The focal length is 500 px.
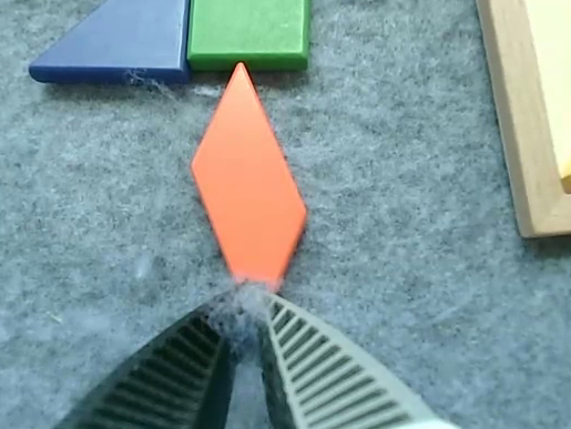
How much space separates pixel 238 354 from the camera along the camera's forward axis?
0.394 feet

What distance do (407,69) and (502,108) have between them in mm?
29

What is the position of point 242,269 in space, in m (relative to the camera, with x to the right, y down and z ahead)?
(-0.011, 0.014, 0.129)

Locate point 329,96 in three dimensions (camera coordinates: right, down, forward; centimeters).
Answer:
(1.3, -3.4, 14.6)

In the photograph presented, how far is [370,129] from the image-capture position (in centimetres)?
14.4

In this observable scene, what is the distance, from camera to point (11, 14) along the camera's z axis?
0.16 m

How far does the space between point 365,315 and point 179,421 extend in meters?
0.06

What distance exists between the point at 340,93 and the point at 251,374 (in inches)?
3.24

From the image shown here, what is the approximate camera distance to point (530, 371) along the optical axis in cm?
13.0

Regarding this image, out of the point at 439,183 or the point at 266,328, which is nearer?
the point at 266,328

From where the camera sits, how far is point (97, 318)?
138 mm

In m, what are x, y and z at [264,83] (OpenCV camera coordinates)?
(-0.006, -0.039, 0.148)

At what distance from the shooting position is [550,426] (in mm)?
128

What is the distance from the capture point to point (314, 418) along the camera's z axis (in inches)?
3.31

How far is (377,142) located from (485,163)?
3.0cm

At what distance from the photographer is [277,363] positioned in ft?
0.33

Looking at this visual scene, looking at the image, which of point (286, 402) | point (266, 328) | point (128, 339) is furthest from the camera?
point (128, 339)

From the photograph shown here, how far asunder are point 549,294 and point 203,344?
0.09 meters

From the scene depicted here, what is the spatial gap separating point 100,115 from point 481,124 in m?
0.11

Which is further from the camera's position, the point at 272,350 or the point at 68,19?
the point at 68,19

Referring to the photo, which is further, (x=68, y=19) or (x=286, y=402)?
(x=68, y=19)

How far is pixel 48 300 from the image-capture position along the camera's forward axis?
139 mm

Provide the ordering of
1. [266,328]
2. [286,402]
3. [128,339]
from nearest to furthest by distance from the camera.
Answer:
[286,402] → [266,328] → [128,339]
